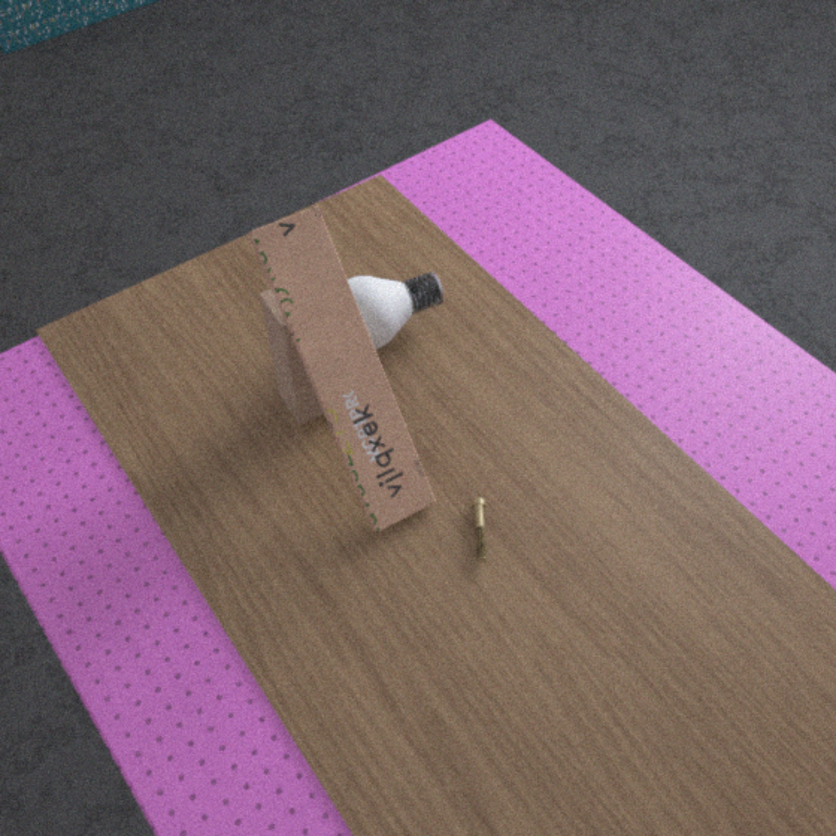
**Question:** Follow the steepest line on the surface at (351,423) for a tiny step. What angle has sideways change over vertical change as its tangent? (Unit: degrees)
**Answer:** Around 44 deg

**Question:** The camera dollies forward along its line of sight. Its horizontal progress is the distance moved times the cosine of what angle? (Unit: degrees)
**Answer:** Around 54 deg

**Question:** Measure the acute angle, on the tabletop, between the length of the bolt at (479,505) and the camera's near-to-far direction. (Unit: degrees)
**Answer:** Around 1 deg

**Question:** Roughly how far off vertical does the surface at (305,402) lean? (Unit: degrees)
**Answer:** Around 0 deg

